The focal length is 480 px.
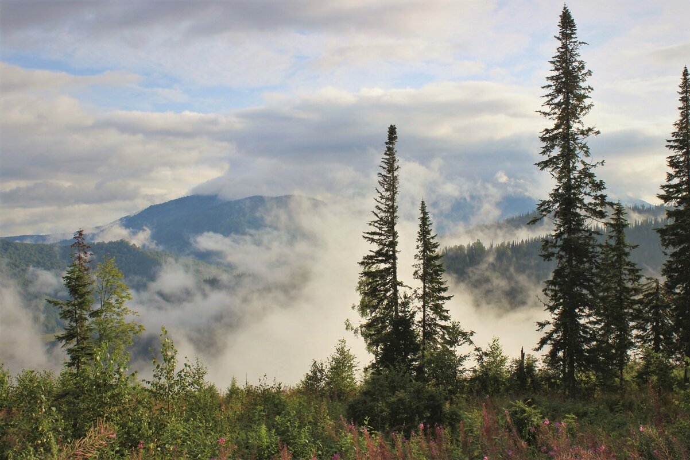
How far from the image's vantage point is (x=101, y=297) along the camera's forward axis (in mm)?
30797

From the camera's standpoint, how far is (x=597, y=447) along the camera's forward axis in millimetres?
7059

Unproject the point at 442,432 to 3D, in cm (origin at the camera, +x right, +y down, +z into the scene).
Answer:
(159, 330, 775)

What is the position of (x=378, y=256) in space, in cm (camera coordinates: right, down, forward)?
(212, 167, 3008)

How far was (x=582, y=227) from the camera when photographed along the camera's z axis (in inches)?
877

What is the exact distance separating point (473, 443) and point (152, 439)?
19.2ft

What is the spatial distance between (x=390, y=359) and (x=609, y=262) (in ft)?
49.8

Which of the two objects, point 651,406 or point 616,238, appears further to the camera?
point 616,238

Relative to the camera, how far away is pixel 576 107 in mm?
22562

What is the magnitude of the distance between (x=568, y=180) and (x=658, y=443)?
18.2 meters

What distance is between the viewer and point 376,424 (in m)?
13.2

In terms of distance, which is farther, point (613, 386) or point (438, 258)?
point (438, 258)

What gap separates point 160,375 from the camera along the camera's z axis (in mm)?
10281

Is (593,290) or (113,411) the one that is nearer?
(113,411)

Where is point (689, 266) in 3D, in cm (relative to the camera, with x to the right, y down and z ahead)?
(1650, 176, 2275)

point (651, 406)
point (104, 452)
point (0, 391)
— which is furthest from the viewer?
point (651, 406)

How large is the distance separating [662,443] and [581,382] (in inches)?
777

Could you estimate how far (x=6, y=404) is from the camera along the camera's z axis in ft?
36.8

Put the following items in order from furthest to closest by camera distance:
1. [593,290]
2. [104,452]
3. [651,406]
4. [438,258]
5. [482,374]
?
[438,258], [482,374], [593,290], [651,406], [104,452]

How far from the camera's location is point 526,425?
32.2 feet

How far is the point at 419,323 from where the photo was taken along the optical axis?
29.8 meters

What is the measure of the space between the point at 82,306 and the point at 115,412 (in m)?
23.8

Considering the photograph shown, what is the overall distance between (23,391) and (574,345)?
69.4 feet
